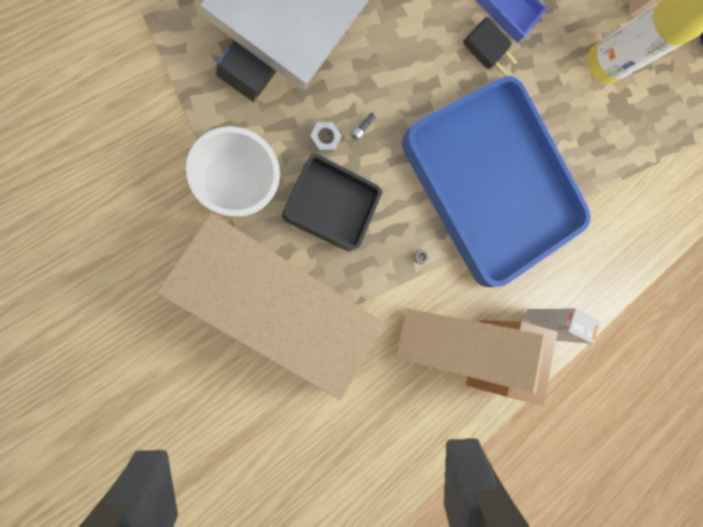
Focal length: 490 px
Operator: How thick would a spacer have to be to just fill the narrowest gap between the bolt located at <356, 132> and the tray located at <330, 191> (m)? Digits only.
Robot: 0.036
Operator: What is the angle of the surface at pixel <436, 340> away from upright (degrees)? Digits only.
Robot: 46
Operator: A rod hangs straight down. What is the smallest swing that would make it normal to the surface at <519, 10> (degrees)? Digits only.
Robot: 0
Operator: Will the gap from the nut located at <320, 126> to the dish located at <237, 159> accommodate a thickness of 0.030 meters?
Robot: Yes.
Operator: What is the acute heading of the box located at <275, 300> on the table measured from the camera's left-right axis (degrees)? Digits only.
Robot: 31
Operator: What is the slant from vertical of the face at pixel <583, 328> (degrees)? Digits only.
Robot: 90
